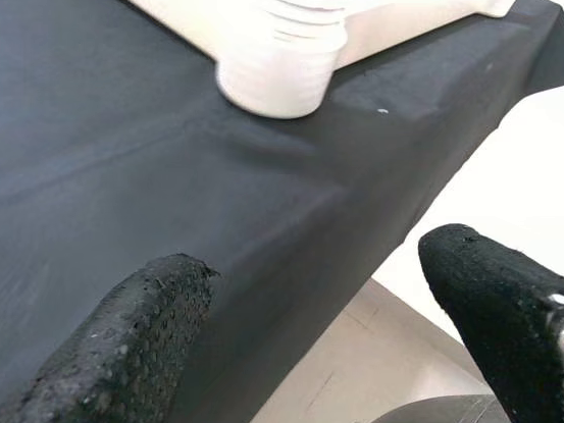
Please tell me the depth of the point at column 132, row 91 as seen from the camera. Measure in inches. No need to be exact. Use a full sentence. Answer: From the viewpoint of this photo, the point at column 132, row 91 is 8 in away.
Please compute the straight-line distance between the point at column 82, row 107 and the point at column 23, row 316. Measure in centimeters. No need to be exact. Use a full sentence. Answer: A straight line from the point at column 82, row 107 to the point at column 23, row 316 would be 10 cm long.
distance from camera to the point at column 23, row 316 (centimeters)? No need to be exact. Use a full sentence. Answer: In camera coordinates, the point at column 23, row 316 has a depth of 12 cm.
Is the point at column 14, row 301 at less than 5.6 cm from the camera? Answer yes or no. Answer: No
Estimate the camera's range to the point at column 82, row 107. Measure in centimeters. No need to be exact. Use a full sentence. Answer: The point at column 82, row 107 appears at a camera distance of 19 cm.
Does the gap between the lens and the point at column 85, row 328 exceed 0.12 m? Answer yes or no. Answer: No
